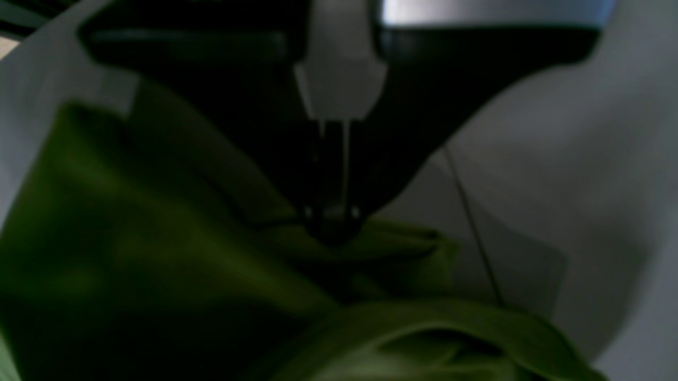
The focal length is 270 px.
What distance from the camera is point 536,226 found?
134mm

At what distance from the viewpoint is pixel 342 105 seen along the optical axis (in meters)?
0.121

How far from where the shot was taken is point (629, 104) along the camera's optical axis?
0.414 ft

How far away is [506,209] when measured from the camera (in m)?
0.132

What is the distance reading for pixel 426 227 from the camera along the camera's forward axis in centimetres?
13.2

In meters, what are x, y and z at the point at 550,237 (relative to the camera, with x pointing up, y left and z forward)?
(-0.023, -0.100, 0.135)

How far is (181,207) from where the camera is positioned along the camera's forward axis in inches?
4.84

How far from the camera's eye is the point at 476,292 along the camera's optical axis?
136mm

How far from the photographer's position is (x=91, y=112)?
0.121 metres

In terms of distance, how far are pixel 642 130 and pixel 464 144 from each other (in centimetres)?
8.3

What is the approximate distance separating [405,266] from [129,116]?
0.465ft

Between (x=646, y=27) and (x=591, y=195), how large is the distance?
8.3 centimetres

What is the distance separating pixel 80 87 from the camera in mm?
117

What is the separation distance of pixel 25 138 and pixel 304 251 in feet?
0.416

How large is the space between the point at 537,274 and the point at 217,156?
0.163 m

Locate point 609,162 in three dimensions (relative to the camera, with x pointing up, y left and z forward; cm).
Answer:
(1.2, -12.5, 13.0)

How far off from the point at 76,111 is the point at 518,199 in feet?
0.648

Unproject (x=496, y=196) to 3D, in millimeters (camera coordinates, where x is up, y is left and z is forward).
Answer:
(-3, -74, 131)
